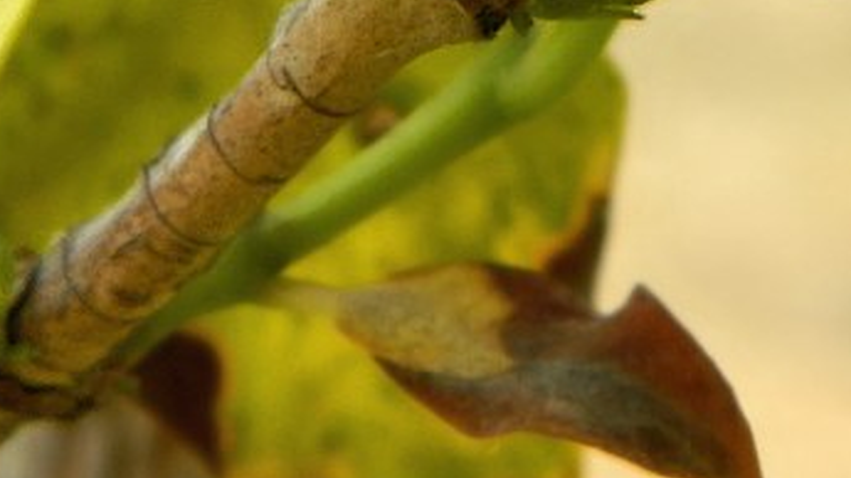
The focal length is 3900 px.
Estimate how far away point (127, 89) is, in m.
0.191
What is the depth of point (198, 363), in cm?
19.9
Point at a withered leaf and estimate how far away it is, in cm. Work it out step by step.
Position in the image: (556, 370)
Opposite edges: (279, 287), (753, 444)
Size in the image = √((753 - 279)² + (444 - 287)²) = 499 px
Actual size ≈ 2.1 cm
Distance = focal length × actual size / size in the image = 3900 × 2.1 / 499 = 16.4 cm
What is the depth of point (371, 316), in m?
0.167
